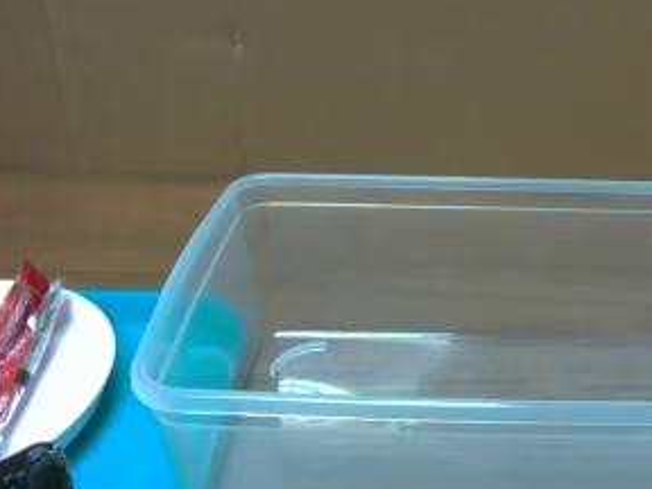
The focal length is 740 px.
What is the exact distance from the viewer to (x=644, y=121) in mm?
574

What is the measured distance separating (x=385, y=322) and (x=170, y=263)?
0.557 ft

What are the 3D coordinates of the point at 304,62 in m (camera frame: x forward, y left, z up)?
(0.594, 0.015, 0.147)

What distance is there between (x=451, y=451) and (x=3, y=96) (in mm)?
536

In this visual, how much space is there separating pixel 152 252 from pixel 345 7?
23.5 centimetres

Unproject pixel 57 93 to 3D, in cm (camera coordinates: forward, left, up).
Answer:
(63.9, 22.0, 12.6)

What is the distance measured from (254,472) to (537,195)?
0.689 feet

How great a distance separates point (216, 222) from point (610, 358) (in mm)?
232

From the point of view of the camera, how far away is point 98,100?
63.6cm

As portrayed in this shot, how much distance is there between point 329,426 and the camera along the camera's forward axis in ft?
0.839

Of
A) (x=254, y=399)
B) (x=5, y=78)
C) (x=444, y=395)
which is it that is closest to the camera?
(x=254, y=399)

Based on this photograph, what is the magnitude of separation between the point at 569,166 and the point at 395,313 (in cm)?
26.0

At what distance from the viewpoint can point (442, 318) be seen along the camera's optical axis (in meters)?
0.430

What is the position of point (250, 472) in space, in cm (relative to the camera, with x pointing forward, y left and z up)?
(27.4, 2.6, -8.2)

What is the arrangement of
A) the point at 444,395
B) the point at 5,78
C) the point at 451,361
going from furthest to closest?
the point at 5,78 → the point at 451,361 → the point at 444,395

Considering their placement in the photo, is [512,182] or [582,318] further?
[582,318]

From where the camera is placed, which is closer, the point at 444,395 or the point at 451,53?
the point at 444,395

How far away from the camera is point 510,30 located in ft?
1.827

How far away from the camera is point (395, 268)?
419 millimetres

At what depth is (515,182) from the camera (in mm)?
390

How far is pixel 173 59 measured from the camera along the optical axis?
610mm

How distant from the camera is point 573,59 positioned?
0.560m

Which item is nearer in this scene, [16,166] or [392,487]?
[392,487]
